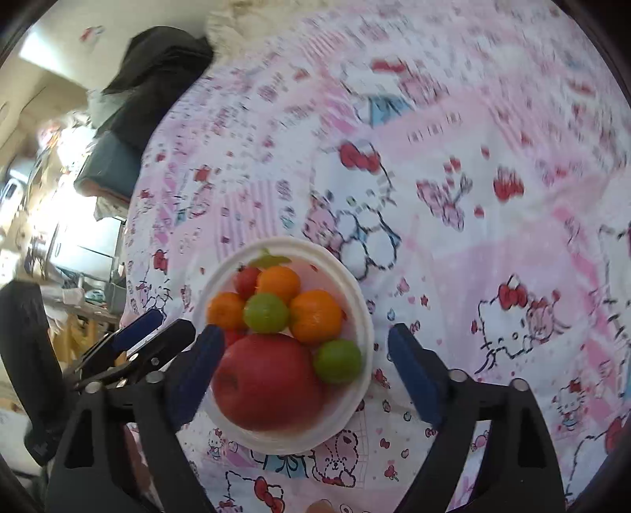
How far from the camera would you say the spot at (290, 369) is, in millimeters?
It's 151 millimeters away.
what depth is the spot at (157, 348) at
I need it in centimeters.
The spot at (157, 348) sits about 12.5 centimeters away.
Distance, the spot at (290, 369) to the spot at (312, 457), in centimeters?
They're about 9.6 centimeters apart.
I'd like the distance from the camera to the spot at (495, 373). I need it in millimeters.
That's 109 millimeters.
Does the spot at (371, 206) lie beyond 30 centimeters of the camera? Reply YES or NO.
NO
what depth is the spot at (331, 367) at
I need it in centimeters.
Close to 15.3 centimeters.
